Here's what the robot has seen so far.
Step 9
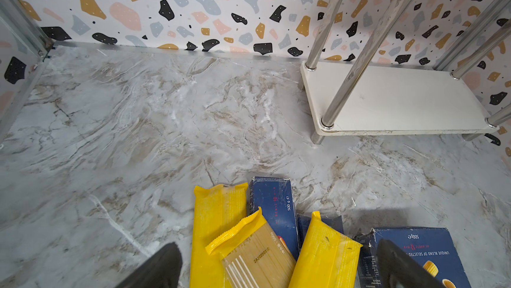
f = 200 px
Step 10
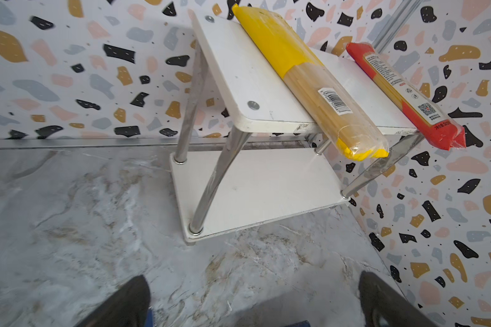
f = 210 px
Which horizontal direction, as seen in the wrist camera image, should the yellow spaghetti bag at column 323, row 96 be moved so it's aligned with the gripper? left
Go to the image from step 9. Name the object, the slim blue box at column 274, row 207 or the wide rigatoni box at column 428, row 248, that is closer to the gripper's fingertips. the slim blue box
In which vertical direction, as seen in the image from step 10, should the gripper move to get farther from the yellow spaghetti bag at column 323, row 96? down
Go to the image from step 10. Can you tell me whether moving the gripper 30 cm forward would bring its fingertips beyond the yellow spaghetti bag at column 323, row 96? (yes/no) yes
